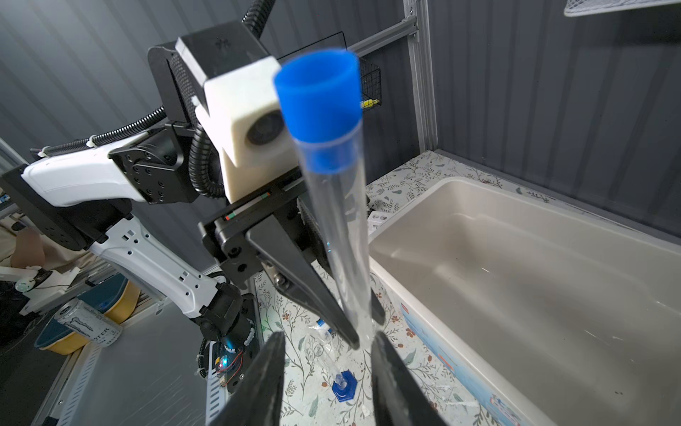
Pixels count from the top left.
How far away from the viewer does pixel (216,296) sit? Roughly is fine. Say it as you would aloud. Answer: four hundred sixty-two millimetres
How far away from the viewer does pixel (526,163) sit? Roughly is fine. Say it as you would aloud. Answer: six hundred five millimetres
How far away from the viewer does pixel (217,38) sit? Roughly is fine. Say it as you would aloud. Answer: ninety millimetres
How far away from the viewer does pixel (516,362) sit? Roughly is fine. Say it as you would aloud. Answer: three hundred forty-nine millimetres
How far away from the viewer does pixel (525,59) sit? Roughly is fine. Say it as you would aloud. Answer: five hundred one millimetres
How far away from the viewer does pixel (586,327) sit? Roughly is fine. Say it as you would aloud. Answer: three hundred forty-six millimetres
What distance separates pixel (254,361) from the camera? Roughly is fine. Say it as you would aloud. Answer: seventy-five millimetres
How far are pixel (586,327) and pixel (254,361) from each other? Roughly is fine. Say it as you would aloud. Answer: four hundred ninety-five millimetres
